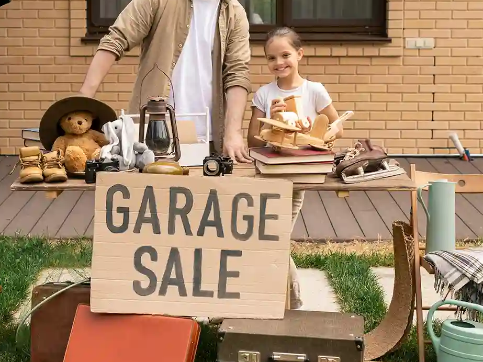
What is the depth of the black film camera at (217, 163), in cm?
385.4
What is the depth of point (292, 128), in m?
3.812
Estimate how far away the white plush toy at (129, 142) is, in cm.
387.5
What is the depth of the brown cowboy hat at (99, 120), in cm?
406.2
